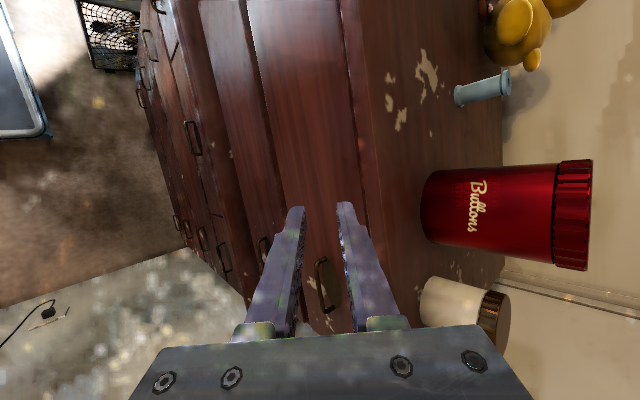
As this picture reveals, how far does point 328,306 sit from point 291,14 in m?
0.400

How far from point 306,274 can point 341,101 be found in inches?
10.96

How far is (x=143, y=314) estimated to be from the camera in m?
0.736

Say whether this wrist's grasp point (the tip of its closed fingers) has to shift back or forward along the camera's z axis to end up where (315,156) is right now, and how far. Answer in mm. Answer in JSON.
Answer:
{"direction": "forward", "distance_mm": 132}

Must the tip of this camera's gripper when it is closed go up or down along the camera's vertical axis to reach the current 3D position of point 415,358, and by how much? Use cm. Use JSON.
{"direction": "down", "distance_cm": 2.4}

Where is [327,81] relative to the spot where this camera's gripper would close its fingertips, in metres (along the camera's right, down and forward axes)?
(0.007, -0.141, 0.086)

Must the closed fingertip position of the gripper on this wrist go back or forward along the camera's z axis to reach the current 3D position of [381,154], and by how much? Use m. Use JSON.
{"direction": "forward", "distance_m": 0.060}

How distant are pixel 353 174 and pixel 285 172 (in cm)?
14.1

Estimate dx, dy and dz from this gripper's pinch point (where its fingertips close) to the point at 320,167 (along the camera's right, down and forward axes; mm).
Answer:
(0, -53, 130)

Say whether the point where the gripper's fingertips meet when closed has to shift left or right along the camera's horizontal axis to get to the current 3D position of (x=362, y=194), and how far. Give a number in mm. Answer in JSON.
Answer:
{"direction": "right", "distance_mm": 46}

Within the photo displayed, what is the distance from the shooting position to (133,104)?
1.207m

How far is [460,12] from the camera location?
0.342 metres

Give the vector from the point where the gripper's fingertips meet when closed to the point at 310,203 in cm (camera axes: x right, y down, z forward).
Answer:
(-1.5, -0.6, 16.6)

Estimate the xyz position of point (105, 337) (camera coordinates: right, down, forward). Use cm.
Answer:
(-60.6, 38.9, 65.1)

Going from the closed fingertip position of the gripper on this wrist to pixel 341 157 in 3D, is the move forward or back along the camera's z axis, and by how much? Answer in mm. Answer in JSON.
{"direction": "forward", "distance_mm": 98}

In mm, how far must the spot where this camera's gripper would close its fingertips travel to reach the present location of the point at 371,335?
114

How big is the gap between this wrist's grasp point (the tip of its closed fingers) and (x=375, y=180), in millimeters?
88

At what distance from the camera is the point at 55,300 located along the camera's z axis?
0.883 meters

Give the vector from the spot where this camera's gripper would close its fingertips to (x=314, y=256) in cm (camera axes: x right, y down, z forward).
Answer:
(-1.0, 7.8, 19.2)

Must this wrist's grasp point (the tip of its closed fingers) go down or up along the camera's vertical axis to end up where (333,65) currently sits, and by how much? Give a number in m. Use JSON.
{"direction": "up", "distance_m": 0.152}
